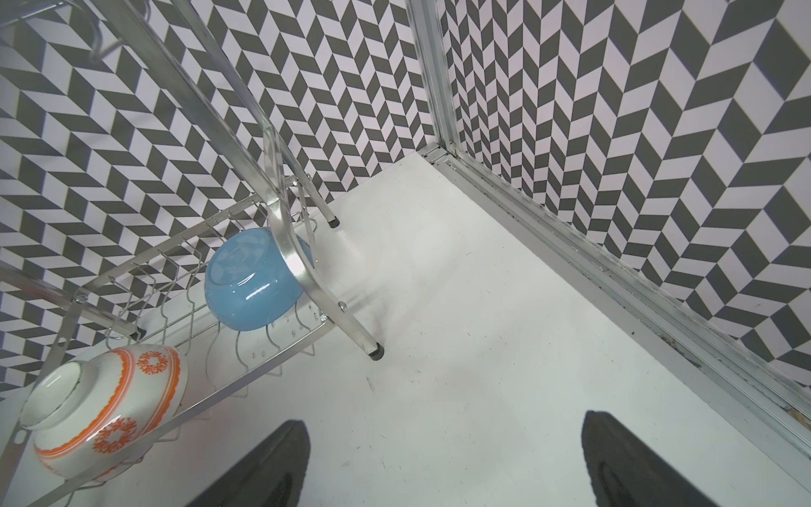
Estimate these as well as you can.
Give me the in-plane correction for aiming the gripper at the dish rack near (281, 210). Reply in plain English. Correction is 11.2 centimeters to the left and 2.8 centimeters up.
By how much should the gripper move forward to bring its tips level with the dish rack near (281, 210)? Reply in plain English. About 14.3 centimeters, forward only.
